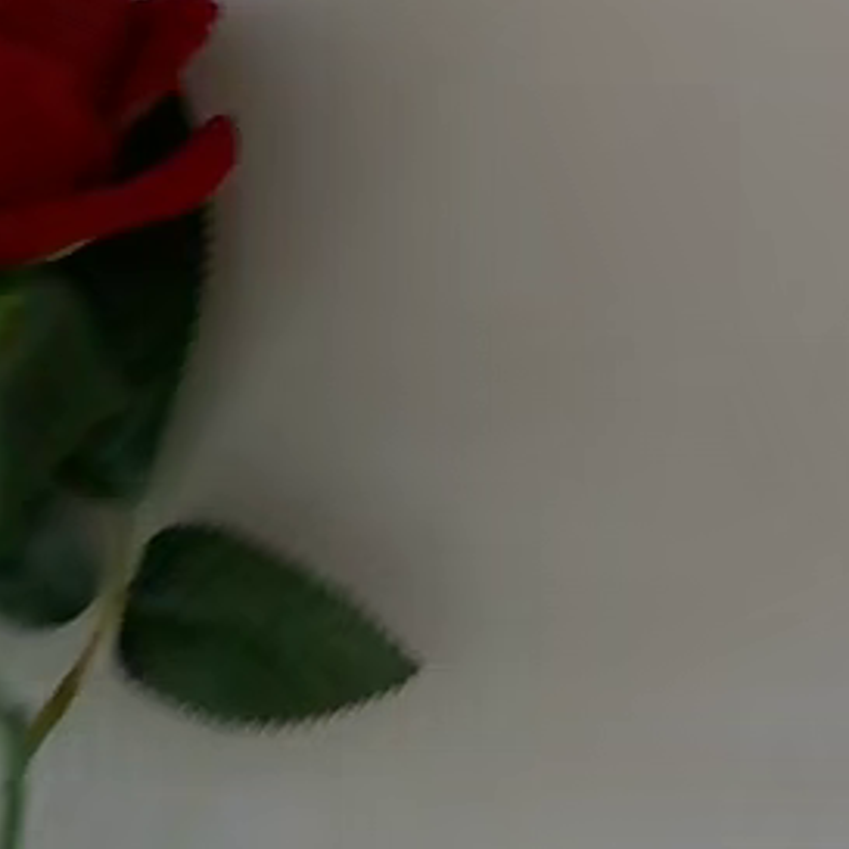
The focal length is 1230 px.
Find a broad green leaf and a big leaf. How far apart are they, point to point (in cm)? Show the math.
Broad green leaf: pixel (197, 617), depth ~ 22.1 cm
Big leaf: pixel (147, 300), depth ~ 21.5 cm
Difference in the image plane ~ 5.8 cm
Depth difference = 22.1 - 21.5 = 0.6 cm
Distance = sqrt(difference in the image plane**2 + depth difference**2) = sqrt(5.8**2 + 0.6**2) = 5.8 cm
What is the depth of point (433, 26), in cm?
21.2
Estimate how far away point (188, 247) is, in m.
0.217
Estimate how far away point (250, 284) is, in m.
0.220
